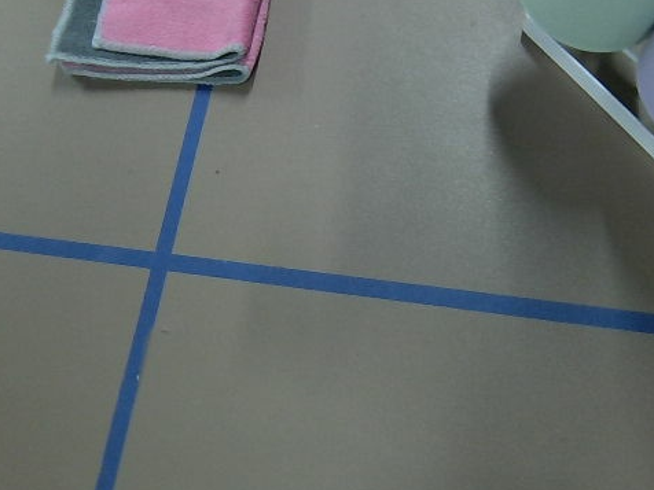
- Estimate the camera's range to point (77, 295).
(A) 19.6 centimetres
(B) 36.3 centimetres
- (B) 36.3 centimetres
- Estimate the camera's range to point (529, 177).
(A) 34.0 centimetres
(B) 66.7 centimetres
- (A) 34.0 centimetres
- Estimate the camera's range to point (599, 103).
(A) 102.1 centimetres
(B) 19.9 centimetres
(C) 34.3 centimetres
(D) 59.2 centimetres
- (C) 34.3 centimetres
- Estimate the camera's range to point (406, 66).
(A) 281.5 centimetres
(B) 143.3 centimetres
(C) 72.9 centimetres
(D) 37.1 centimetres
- (D) 37.1 centimetres
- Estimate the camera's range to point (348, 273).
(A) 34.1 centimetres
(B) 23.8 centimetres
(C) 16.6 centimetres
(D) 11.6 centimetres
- (A) 34.1 centimetres
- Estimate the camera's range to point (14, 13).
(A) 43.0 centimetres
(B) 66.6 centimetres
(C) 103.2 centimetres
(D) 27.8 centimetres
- (A) 43.0 centimetres
